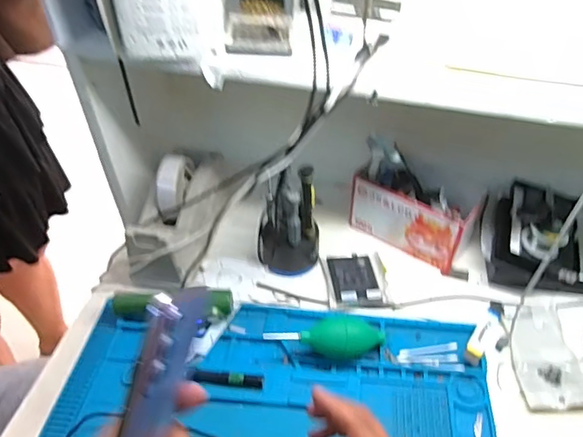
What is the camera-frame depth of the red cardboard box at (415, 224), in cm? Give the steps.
Edges: (349, 209), (470, 238)
True size across the view ≈ 18.4 cm
Apparent size = √((470 - 349)² + (238 - 209)²) = 124 px
Focal length ≈ 480 px
Distance from the camera = focal length · true size / apparent size = 480 · 18.4 / 124 = 71.2 cm
